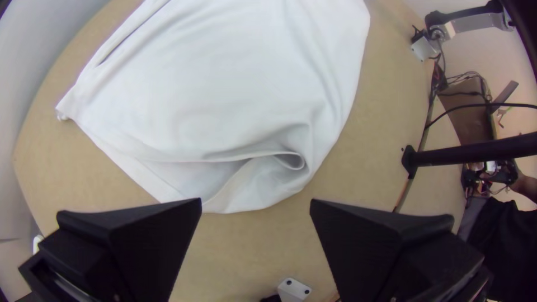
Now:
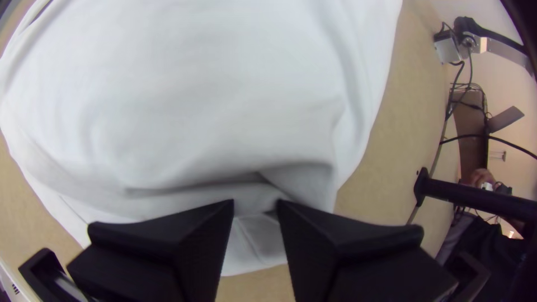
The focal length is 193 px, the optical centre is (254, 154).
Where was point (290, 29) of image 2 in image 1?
[287, 65]
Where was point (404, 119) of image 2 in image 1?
[380, 110]
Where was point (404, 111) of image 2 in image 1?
[379, 104]
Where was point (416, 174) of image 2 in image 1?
[401, 151]
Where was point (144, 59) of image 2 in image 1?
[208, 86]
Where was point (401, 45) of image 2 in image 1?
[373, 56]
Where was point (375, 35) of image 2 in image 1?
[348, 55]
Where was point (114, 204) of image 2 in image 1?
[192, 165]
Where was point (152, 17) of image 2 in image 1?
[208, 62]
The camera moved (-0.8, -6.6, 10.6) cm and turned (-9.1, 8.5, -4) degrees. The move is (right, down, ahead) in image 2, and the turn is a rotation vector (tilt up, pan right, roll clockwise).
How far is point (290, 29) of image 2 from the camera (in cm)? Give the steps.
Same point in image 1: (287, 65)
Lens distortion: too large to triangulate
Depth: about 14.0 cm
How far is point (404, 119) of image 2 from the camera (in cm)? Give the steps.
Same point in image 1: (380, 110)
Lens distortion: too large to triangulate
Depth: about 18.9 cm
